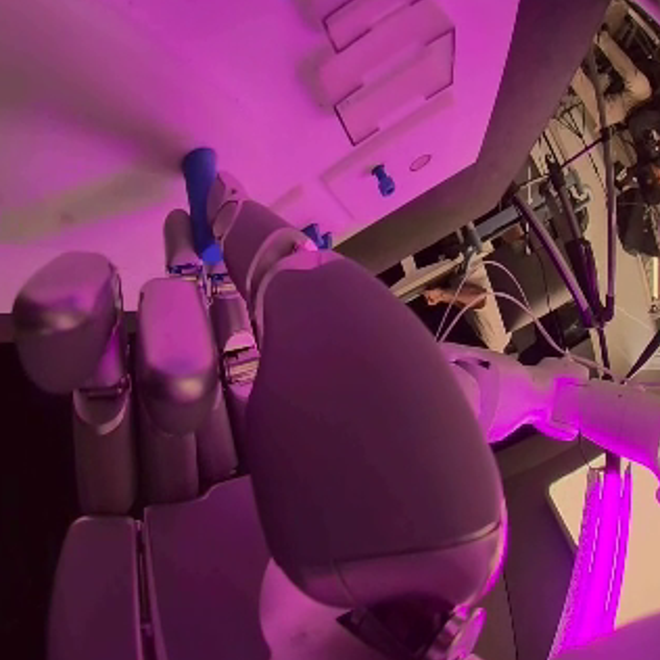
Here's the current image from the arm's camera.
Can you tell how far the spot at pixel (138, 124) is from the camera?
Answer:
9.0cm
Can you tell how far the board at (65, 57) is from the camera?
Answer:
4.8cm
Can you tell how far the spot at pixel (519, 120) is from the camera?
Answer:
25.2cm
Can you tell how far the spot at pixel (364, 42) is from the camera?
Answer:
9.5cm
Can you tell how far the spot at pixel (314, 159) is from the camera?
Answer:
17.9cm
Can you tell how far the spot at pixel (504, 370) is from the camera?
Answer:
34.1cm
From this vantage point, how far off is the spot at pixel (470, 147)?
Answer:
26.3cm
